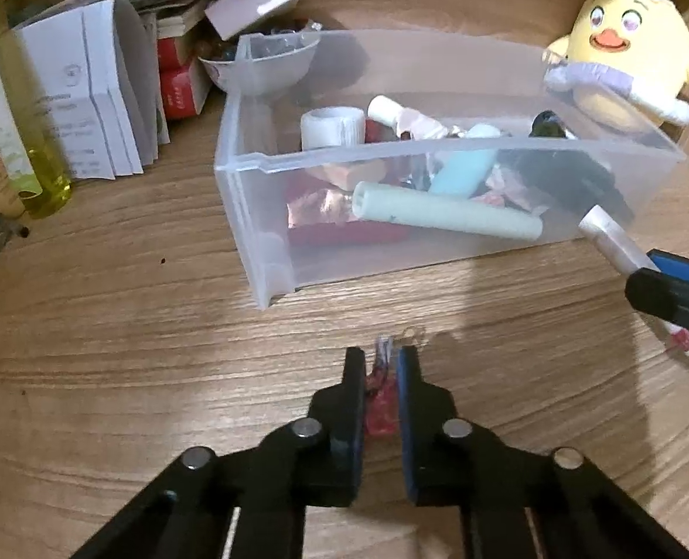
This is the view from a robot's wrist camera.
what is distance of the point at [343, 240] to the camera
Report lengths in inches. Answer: 5.8in
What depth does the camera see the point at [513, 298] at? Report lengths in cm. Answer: 16.6cm
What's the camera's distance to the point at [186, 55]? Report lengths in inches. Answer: 8.8in
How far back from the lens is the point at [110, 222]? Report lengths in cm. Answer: 20.0cm
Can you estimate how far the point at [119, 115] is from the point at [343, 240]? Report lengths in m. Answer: 0.178m
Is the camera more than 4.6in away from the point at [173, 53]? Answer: yes
